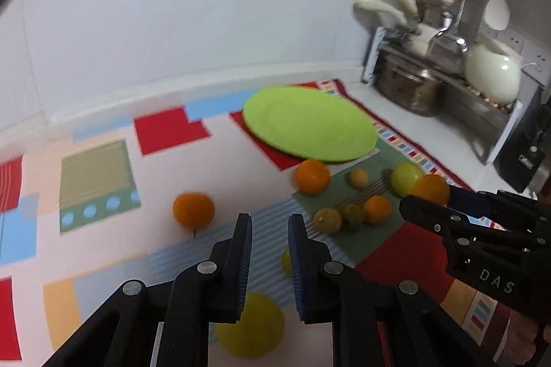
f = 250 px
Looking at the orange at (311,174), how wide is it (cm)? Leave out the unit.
4.0

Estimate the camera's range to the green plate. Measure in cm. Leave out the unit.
40.4

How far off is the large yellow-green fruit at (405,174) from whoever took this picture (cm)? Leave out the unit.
27.8

